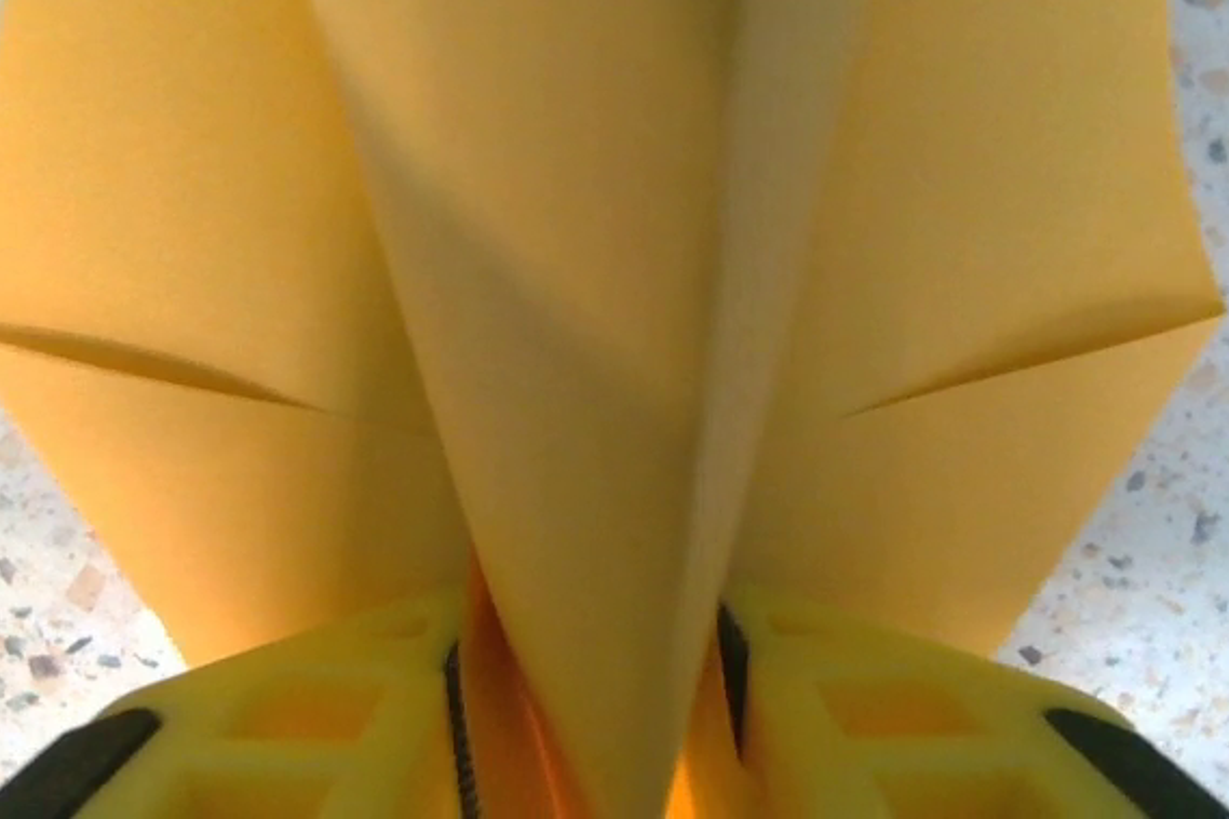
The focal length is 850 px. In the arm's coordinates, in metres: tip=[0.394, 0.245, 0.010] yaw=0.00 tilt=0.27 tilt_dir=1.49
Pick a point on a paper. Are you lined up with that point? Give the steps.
Paper: at (731, 115)
Going straight down, the gripper lands at: (594, 623)
Gap right in the picture ≈ 0.012 m
Gap up in the picture ≈ 0.054 m
Picture right, in the arm's axes = (cos(yaw), sin(yaw)) = (cos(0.00), sin(0.00)) = (1.000, 0.000)
Picture up, in the arm's axes = (-sin(yaw), cos(yaw)) = (0.000, 1.000)
Move = gap right * picture right + gap up * picture up = 0.012 * (1.000, 0.000) + 0.054 * (0.000, 1.000) = (0.012, 0.054) m
New position = tip + move = (0.394, 0.245) + (0.012, 0.054) = (0.406, 0.299) m
Length of the move = sqrt(0.012^2 + 0.054^2) = 0.055 m
Lined up (within 0.02 m)? 0.055 >= 0.02, so no
